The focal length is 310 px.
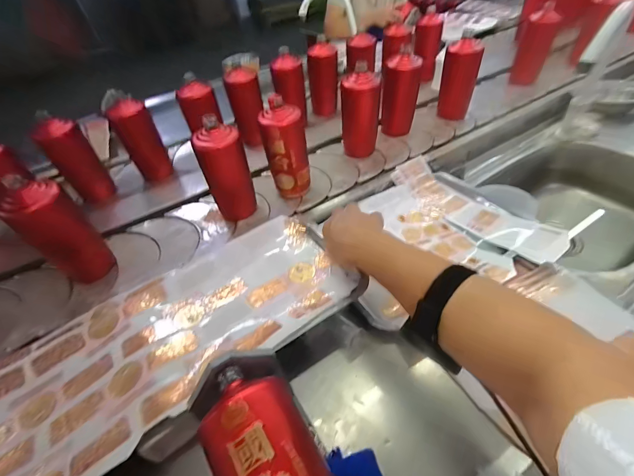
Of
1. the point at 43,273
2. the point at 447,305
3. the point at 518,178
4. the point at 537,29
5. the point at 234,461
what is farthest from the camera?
the point at 537,29

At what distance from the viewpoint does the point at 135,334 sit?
414mm

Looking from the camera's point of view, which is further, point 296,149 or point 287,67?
point 287,67

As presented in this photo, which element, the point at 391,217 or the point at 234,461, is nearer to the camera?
the point at 234,461

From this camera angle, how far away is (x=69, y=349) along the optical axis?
0.410 meters

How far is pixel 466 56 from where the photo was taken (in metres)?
0.714

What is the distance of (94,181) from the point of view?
0.673 metres

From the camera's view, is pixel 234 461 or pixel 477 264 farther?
pixel 477 264

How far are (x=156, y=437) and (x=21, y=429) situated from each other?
160mm

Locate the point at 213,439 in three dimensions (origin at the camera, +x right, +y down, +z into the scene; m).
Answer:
(-0.081, 0.158, 0.245)

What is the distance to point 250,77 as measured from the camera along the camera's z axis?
75.5cm

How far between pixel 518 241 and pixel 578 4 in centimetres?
122.7

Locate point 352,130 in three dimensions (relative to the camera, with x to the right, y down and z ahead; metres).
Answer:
(0.081, -0.242, 0.700)

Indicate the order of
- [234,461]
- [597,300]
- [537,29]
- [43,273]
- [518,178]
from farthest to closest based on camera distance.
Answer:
[537,29], [518,178], [43,273], [597,300], [234,461]

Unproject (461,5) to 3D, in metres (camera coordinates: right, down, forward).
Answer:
(0.802, -1.289, 1.728)

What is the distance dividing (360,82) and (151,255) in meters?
0.530

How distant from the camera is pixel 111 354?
39.7 cm

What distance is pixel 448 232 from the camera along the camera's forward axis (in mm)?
563

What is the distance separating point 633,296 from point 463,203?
0.276 metres

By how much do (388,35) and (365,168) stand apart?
0.468 m

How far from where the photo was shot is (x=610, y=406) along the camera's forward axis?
16.8cm

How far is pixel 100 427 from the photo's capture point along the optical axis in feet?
1.105

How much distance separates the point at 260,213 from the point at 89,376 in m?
0.372
